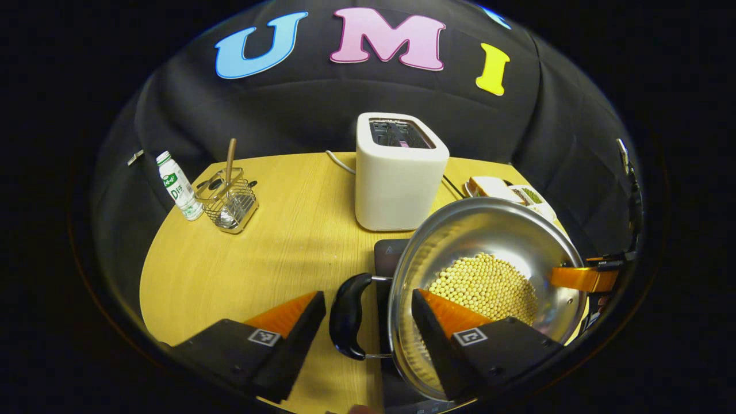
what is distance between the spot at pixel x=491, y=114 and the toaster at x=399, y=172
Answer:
25.0 inches
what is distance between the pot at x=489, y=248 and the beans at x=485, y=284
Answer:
2.5 inches
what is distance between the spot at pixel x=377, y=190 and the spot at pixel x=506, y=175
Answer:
19.7 inches
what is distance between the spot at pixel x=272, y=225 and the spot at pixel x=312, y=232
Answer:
3.4 inches
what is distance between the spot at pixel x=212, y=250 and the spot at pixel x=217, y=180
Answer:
6.6 inches
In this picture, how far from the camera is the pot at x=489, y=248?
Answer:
8.6 inches
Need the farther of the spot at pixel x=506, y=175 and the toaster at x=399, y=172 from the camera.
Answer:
The spot at pixel x=506, y=175
